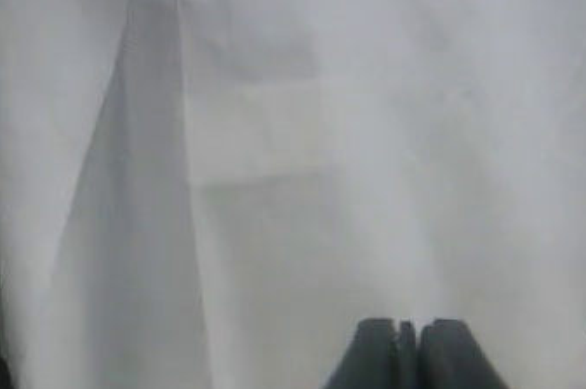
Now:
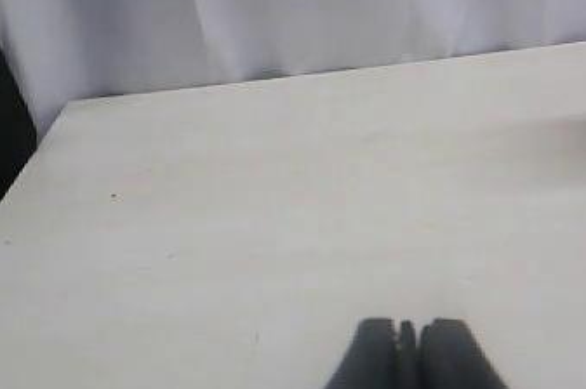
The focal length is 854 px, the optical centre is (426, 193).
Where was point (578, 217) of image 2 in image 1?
out of view
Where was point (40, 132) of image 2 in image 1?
out of view
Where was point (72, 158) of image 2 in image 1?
out of view
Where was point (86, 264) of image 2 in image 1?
out of view
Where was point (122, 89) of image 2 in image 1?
out of view
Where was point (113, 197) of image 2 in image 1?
out of view
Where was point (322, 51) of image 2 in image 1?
out of view
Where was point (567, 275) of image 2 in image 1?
out of view
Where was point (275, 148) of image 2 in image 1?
out of view
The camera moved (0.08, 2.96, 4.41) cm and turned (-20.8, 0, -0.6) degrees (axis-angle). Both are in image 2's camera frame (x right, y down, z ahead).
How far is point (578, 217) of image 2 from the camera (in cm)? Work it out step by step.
Same point in image 1: out of view, so can't triangulate
Depth by eye ≈ 48.3 cm
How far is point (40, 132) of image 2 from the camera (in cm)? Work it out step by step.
Same point in image 1: out of view, so can't triangulate
Depth by eye ≈ 67.7 cm
